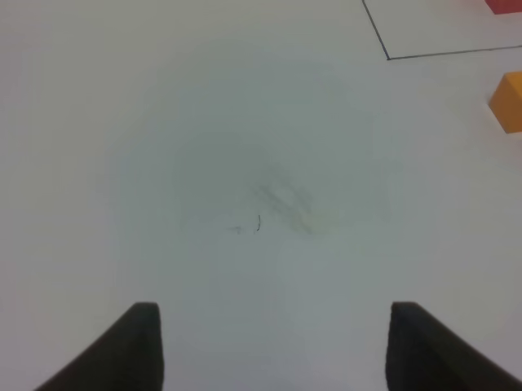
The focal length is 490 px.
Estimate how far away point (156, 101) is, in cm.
46.0
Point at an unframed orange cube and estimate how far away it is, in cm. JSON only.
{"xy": [510, 99], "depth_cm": 41.1}
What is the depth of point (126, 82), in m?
0.475
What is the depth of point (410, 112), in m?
0.446
